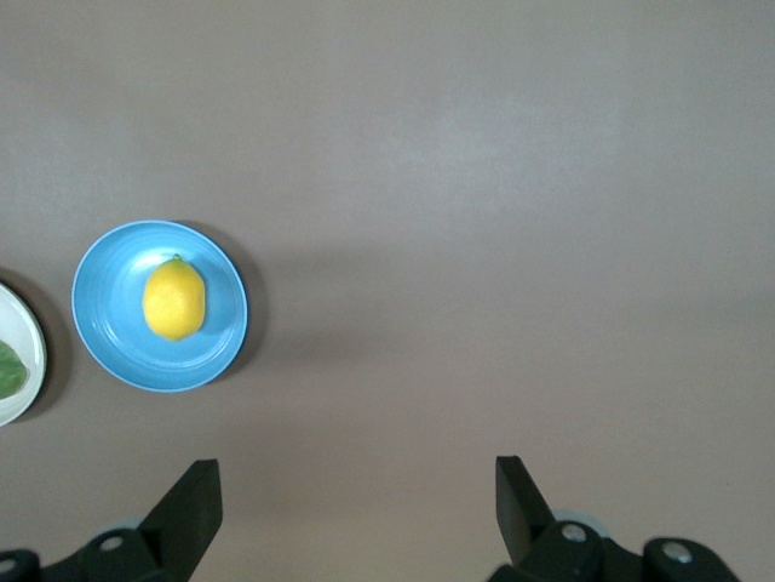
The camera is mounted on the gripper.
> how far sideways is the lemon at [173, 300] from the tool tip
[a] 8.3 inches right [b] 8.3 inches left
b
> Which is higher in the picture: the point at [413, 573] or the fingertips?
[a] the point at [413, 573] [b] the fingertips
b
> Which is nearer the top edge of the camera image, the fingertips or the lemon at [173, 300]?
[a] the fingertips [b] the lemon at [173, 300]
b
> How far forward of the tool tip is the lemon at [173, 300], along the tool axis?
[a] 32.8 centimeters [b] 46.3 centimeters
a
